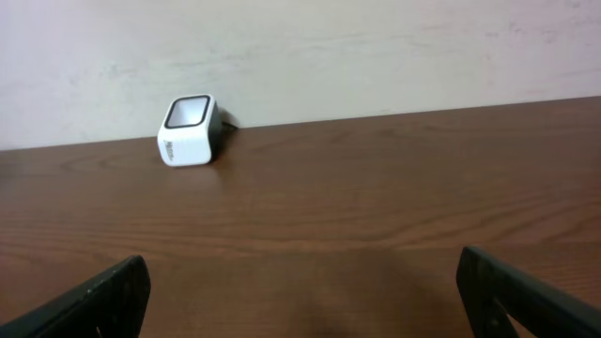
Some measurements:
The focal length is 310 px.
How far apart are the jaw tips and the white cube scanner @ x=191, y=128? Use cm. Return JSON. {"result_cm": 43.1}
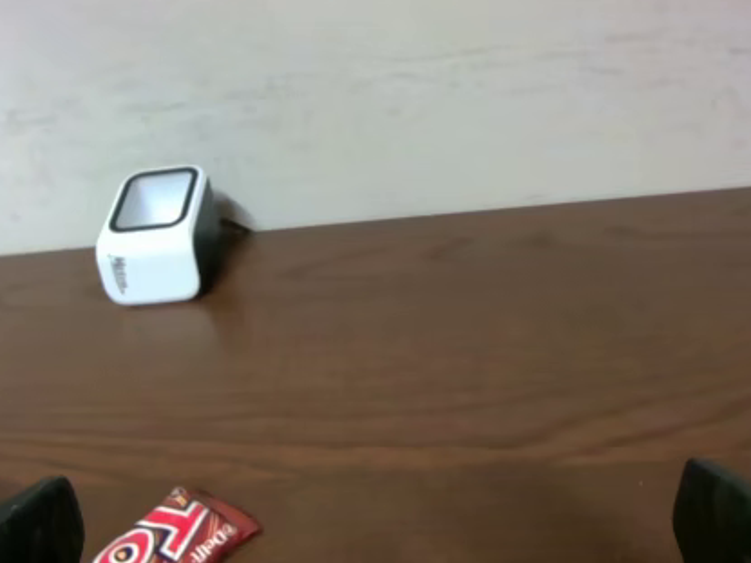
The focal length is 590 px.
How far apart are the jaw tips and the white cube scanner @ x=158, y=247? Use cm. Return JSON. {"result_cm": 42.3}
